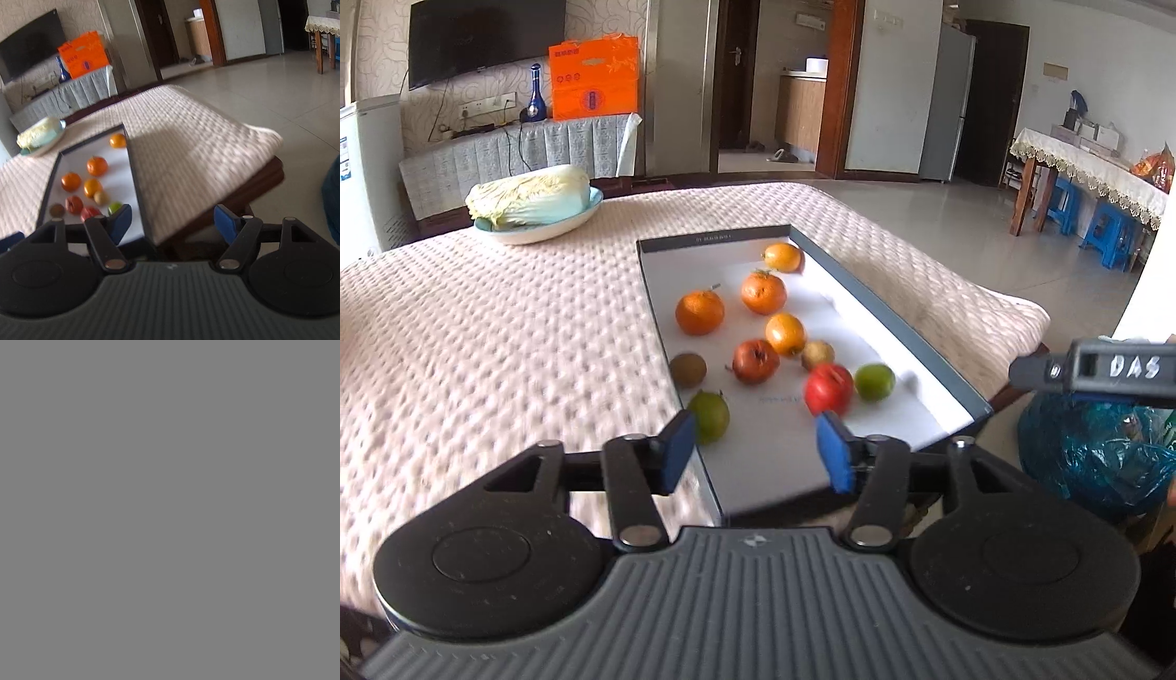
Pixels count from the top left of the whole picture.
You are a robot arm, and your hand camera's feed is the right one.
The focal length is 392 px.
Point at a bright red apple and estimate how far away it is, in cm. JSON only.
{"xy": [828, 388], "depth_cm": 23.5}
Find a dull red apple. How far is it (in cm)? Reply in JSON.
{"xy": [754, 360], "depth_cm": 25.5}
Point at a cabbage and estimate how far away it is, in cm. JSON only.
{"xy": [533, 201], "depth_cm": 45.3}
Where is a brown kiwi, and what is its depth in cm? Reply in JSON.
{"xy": [688, 370], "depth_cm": 25.8}
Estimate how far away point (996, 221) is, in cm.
245.9
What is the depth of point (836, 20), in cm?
206.5
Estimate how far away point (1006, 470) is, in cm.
7.5
